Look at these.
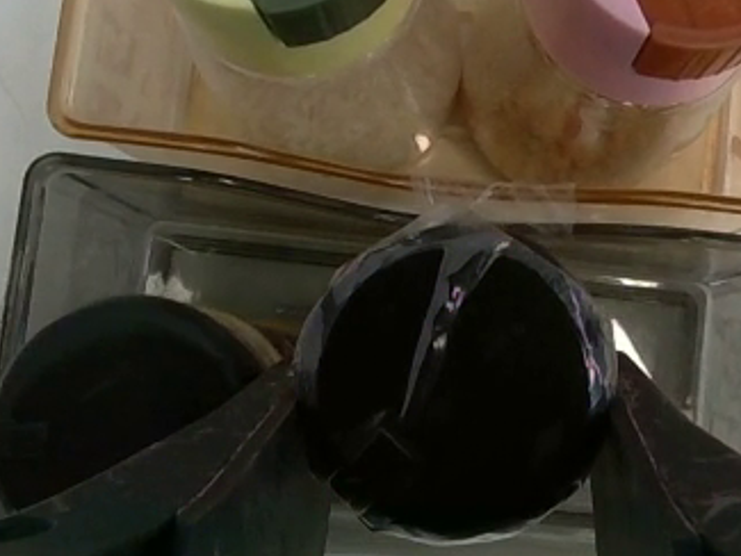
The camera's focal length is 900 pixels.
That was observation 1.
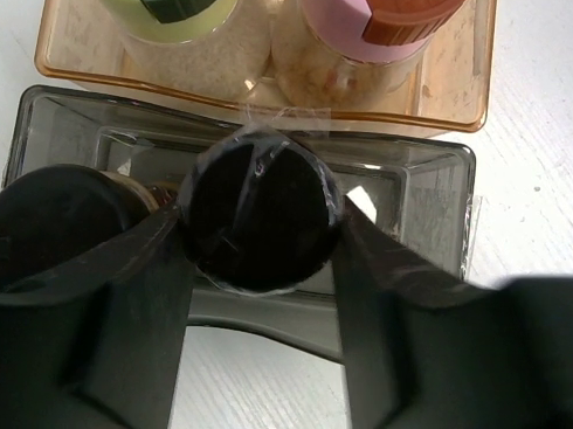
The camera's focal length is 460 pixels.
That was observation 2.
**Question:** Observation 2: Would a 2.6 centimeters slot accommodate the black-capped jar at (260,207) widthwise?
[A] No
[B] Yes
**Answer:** [A]

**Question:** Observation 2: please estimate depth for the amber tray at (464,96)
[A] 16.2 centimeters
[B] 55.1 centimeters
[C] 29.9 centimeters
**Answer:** [A]

